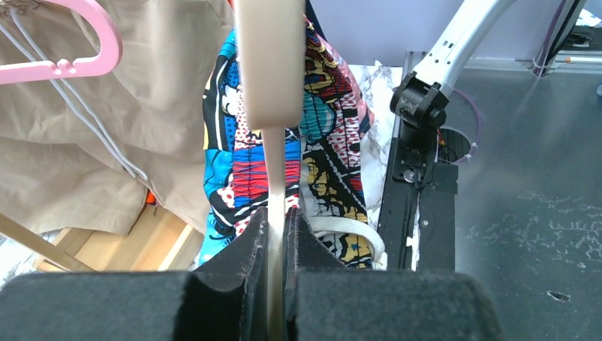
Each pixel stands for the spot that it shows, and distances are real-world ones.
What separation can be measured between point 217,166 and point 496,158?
23.01 inches

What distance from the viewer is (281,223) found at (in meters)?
0.118

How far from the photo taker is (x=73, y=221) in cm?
57.3

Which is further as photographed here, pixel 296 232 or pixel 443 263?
pixel 443 263

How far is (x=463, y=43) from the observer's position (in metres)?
0.506

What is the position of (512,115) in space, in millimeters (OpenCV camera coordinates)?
(435, -114, 667)

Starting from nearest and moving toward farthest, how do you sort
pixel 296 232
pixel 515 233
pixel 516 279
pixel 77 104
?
pixel 296 232 → pixel 77 104 → pixel 516 279 → pixel 515 233

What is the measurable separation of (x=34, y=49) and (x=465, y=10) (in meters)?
0.592

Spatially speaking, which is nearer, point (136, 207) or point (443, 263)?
point (443, 263)

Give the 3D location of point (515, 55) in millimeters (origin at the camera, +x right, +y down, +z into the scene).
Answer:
(506, -272, 765)

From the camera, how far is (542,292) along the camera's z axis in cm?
45.7

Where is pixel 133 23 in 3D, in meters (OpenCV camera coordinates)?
(-0.196, -0.172, 0.376)

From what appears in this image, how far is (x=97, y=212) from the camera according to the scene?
58.8 centimetres

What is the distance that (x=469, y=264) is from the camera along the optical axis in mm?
494

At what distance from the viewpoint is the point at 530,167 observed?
58.5 cm

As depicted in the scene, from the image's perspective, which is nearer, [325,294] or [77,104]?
[325,294]

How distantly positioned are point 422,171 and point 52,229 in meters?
0.687

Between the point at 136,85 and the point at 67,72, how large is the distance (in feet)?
0.414

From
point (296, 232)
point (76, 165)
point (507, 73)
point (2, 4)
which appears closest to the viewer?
point (296, 232)

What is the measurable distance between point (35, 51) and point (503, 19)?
84.9 cm

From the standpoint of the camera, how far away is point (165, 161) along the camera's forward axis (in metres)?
0.554

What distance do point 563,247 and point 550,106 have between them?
1.072 ft

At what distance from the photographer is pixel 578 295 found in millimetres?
448
